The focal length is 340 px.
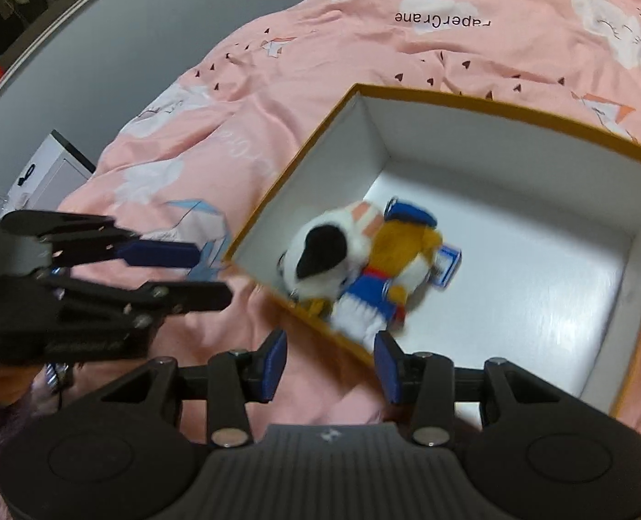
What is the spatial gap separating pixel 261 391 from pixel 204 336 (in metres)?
0.239

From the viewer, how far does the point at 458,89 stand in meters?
0.343

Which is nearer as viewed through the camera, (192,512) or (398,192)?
(192,512)

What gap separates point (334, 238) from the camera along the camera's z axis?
0.887 ft

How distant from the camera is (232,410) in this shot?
0.067 meters

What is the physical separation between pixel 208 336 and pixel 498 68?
0.471 metres

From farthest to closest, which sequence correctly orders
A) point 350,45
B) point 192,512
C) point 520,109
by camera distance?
point 350,45 → point 520,109 → point 192,512

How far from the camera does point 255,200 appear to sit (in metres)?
0.321

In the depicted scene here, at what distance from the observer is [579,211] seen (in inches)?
9.69

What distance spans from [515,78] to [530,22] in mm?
163

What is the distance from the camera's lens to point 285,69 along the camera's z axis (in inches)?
18.04

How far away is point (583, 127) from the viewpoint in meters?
0.177

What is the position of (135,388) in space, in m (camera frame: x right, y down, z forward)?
(-0.048, 0.033, 0.074)

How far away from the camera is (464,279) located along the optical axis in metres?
0.287

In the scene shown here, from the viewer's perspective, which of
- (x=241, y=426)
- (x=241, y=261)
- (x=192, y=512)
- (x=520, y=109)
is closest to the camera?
(x=192, y=512)

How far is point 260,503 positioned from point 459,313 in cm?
26.8

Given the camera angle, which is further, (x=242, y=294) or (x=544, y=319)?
(x=242, y=294)

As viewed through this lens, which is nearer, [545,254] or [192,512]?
[192,512]

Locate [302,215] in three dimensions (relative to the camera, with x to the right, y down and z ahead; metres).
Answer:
(-0.016, -0.042, 0.315)

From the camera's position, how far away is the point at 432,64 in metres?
0.380

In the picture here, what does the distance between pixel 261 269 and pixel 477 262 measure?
19.6 cm

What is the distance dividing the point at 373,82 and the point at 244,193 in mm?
212

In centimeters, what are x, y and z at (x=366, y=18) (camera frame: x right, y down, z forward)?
(7.7, -42.1, 48.0)
